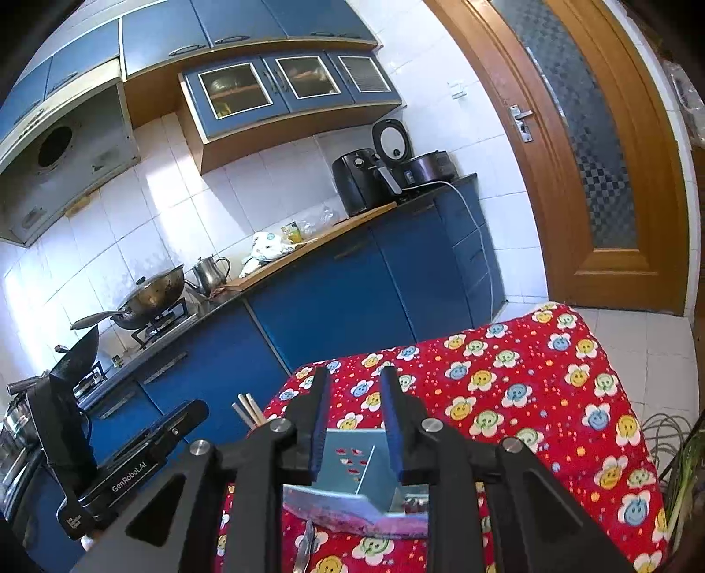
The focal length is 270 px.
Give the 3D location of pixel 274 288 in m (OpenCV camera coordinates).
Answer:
(-0.215, -0.049, 0.713)

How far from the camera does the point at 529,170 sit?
0.93 m

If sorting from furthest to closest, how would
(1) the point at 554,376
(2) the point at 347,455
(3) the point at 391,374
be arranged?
(1) the point at 554,376 → (2) the point at 347,455 → (3) the point at 391,374

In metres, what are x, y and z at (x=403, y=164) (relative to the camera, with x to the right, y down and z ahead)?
(0.250, -0.705, 1.197)

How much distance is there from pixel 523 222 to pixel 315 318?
113.1cm

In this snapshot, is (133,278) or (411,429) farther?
(133,278)

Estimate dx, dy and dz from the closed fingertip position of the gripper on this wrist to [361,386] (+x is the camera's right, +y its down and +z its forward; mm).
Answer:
(12, 98, 311)

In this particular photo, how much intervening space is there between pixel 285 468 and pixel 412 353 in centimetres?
41.4

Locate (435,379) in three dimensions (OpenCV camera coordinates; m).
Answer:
(0.121, 0.107, 0.374)

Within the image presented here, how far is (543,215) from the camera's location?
991 mm

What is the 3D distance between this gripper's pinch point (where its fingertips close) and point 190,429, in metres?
0.15

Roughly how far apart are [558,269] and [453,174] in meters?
0.72

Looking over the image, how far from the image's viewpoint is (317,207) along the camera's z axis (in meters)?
1.31

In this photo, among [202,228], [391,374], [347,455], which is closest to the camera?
[391,374]

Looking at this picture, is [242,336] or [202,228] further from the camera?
[202,228]

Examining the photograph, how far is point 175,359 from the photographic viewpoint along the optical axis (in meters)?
0.56

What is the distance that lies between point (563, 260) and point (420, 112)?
108.4 centimetres

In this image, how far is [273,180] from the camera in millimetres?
1169

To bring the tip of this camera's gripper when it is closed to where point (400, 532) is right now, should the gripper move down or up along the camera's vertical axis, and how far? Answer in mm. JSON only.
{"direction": "down", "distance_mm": 164}

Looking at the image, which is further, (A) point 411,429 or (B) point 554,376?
(B) point 554,376

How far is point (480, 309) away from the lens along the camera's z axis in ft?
4.26

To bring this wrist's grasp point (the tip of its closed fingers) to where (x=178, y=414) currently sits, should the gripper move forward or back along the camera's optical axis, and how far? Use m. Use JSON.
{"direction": "forward", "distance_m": 0.038}

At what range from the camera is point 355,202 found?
3.717 feet

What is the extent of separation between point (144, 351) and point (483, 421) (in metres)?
0.73

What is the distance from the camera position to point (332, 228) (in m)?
0.90

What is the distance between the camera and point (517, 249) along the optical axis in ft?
4.06
